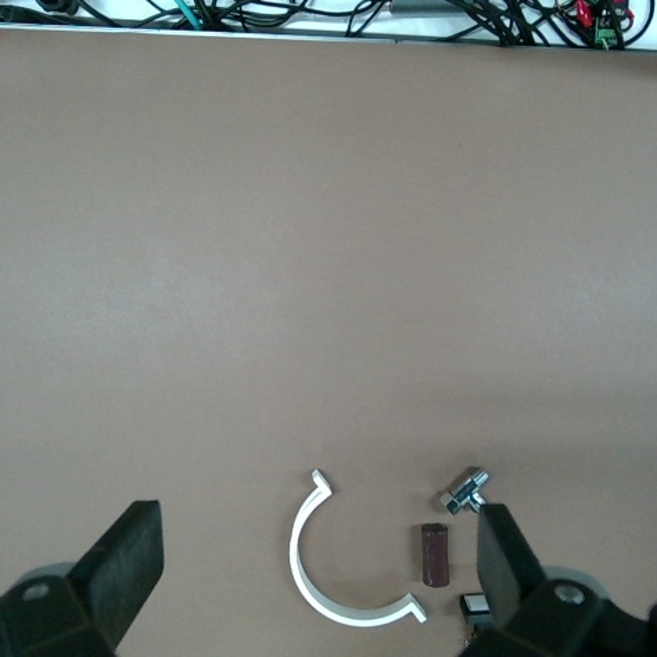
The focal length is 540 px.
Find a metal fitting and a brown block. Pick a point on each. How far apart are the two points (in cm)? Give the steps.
Metal fitting: at (465, 488), depth ~ 58.8 cm
Brown block: at (435, 555), depth ~ 57.9 cm
Gap across the image ~ 7.7 cm
Depth gap = 58.8 - 57.9 = 0.9 cm
Straight-line distance = sqrt(gap across the image**2 + depth gap**2) = sqrt(7.7**2 + 0.9**2) = 7.8 cm
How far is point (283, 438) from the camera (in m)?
0.60
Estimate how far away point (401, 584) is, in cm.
60.0
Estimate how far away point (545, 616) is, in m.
0.10
